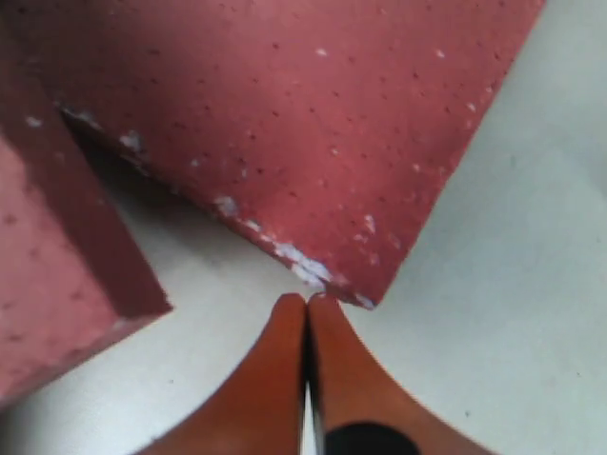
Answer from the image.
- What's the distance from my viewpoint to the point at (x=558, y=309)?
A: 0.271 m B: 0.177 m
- B
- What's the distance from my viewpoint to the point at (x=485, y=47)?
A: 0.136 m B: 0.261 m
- A
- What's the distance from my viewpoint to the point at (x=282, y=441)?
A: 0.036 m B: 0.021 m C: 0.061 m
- C
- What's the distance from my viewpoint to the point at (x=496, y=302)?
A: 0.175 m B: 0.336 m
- A
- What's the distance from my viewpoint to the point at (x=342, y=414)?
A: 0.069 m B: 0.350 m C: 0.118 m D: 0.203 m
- A
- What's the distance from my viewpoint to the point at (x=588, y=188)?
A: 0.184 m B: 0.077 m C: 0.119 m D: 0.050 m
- A
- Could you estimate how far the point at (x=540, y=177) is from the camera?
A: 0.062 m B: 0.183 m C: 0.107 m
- B
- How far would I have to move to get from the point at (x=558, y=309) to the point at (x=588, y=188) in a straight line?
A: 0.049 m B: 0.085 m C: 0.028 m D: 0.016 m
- A
